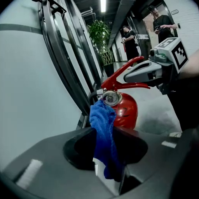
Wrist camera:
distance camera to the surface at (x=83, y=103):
37.6 cm
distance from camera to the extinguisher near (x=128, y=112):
11.1 cm
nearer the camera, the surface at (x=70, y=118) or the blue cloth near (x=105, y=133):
the blue cloth near (x=105, y=133)
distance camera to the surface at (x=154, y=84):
13.2 cm
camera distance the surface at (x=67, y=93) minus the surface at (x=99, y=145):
27.2 cm
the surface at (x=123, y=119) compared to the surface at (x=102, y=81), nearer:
the surface at (x=123, y=119)
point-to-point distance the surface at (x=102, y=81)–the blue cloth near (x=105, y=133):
177.5 cm
